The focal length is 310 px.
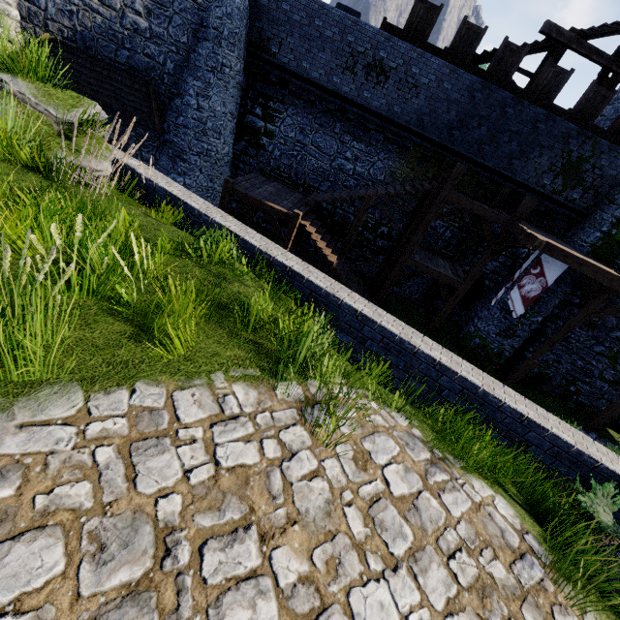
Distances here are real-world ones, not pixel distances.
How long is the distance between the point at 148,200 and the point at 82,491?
608 cm

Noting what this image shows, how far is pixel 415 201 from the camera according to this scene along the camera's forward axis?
16.0 meters

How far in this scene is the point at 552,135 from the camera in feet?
43.3

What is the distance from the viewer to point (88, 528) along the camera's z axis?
6.04 ft

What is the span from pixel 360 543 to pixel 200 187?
16.1 metres

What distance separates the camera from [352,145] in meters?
15.4

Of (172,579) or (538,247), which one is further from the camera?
(538,247)

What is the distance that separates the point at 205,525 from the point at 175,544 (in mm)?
199

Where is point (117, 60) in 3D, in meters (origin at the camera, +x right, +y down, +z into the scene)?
(-8.18, -10.61, 13.19)

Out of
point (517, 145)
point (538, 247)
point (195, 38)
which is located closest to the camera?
point (538, 247)

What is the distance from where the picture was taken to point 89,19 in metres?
12.5

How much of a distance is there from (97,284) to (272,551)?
2.92 metres

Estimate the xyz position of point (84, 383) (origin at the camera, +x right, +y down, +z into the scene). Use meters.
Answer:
(-1.83, 0.60, 2.52)

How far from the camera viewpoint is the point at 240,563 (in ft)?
6.52

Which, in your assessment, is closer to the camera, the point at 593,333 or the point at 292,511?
the point at 292,511

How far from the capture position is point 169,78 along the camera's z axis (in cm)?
1346

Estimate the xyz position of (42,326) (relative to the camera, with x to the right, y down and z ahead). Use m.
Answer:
(-2.25, 0.14, 2.60)

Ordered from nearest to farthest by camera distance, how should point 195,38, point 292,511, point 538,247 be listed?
point 292,511 < point 538,247 < point 195,38

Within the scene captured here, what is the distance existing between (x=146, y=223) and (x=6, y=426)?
3647 mm

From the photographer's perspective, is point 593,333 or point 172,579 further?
point 593,333

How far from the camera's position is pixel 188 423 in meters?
2.58

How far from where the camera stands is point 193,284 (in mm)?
3293

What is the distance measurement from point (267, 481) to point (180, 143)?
15780mm
